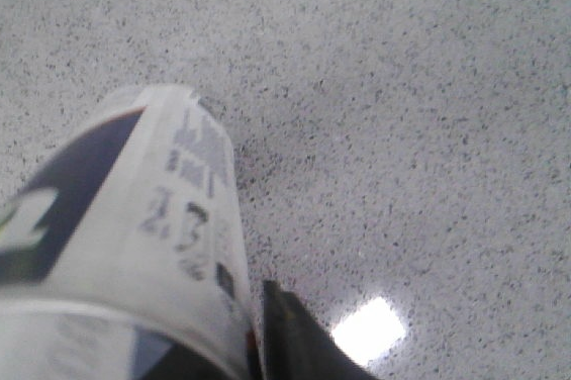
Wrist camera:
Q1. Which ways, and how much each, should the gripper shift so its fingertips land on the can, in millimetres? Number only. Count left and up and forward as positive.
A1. 24, 32, -17

